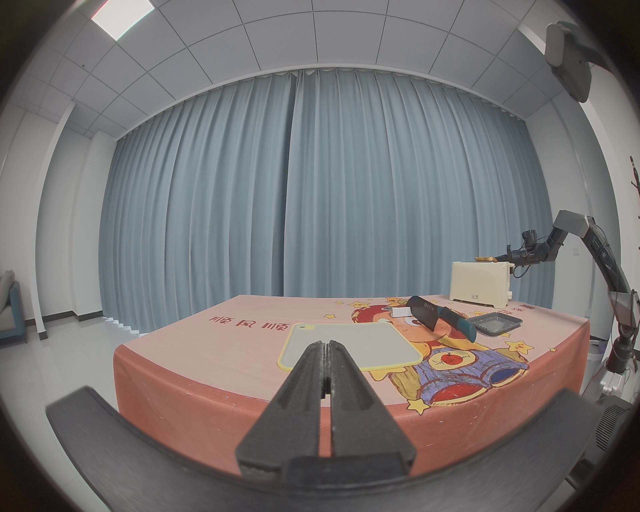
> Depth estimate for pixel column 194, row 179, please.
Options: 62.6 centimetres | 129.0 centimetres
129.0 centimetres
> Tell me the distance between pixel column 189, row 230 and pixel column 430, row 151.
Options: 339.9 centimetres | 218.7 centimetres | 528.1 centimetres
218.7 centimetres
> What's the camera depth reading for pixel column 430, row 151?
Options: 117.5 centimetres | 213.3 centimetres
117.5 centimetres
> What is the direct line distance between pixel column 405, row 239 and pixel column 391, row 232?
Options: 5.9 centimetres | 11.8 centimetres
11.8 centimetres
> Need depth of pixel column 405, row 239 from the camera.
Options: 41.5 centimetres | 70.1 centimetres | 200.6 centimetres | 118.6 centimetres
118.6 centimetres
